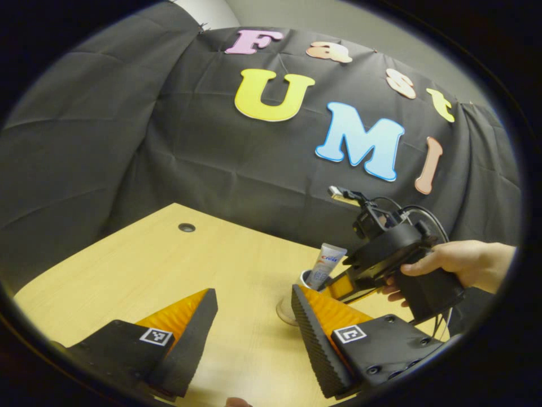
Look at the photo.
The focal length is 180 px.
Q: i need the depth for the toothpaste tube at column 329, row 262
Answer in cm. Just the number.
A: 32.7
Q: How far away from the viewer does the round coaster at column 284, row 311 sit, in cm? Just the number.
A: 35.1
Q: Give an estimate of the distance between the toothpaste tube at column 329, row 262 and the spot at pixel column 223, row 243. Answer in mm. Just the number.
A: 402
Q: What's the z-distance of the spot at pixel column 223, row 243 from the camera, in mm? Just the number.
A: 607
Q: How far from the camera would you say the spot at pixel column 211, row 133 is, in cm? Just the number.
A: 79.6
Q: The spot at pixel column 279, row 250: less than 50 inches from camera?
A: yes
